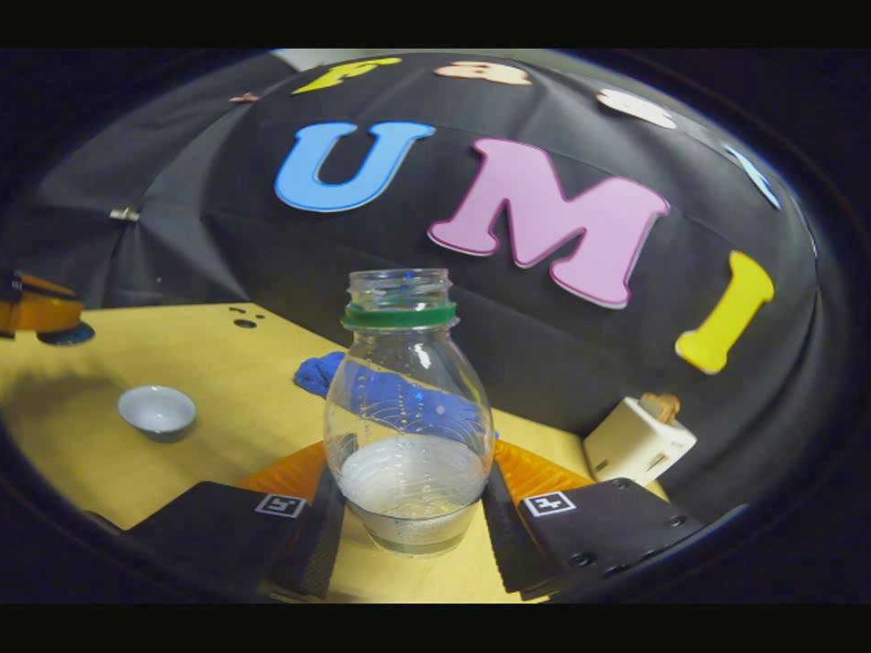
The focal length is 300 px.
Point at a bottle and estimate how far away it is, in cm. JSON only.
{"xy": [406, 406], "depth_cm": 8.8}
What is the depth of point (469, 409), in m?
0.094
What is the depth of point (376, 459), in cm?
9.1
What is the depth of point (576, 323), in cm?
45.0
